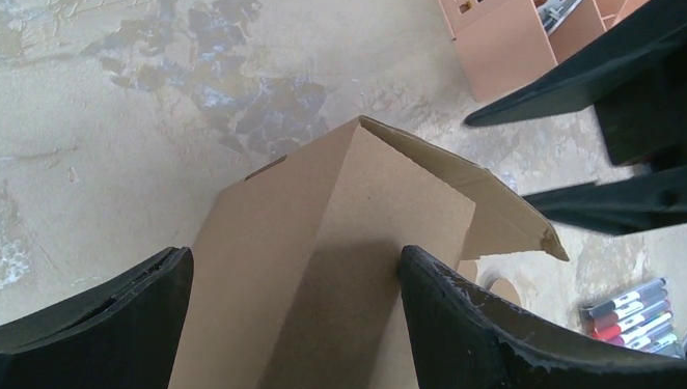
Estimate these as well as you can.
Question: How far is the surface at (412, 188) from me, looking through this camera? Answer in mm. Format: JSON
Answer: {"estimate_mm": 157}

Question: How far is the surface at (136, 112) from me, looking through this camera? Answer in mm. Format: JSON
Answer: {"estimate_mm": 283}

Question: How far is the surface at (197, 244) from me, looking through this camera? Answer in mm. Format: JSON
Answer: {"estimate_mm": 284}

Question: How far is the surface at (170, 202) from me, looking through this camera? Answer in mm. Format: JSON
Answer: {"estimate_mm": 287}

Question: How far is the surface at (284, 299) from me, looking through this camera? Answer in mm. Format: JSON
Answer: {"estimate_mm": 132}

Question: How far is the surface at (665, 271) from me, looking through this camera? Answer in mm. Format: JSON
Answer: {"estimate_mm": 553}

